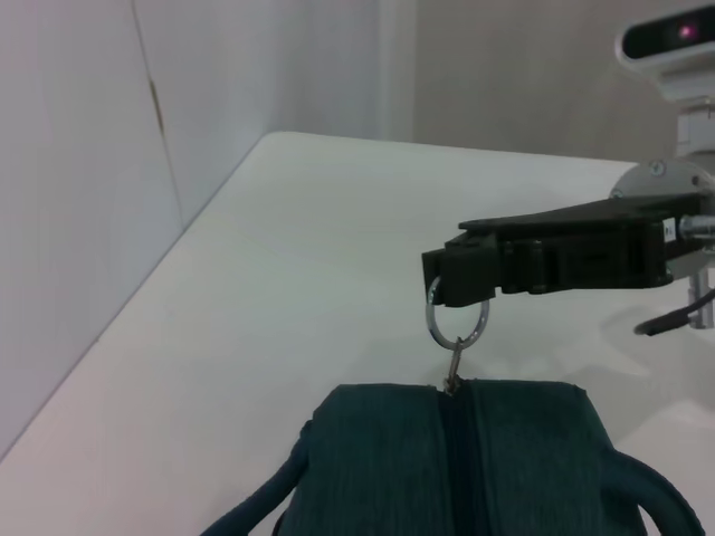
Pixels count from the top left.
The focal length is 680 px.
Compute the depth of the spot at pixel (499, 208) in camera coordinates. 0.667 m
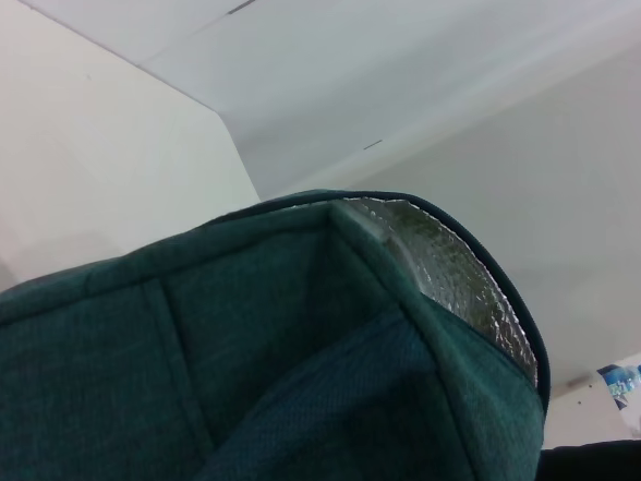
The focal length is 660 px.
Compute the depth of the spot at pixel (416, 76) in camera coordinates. 1.000 m
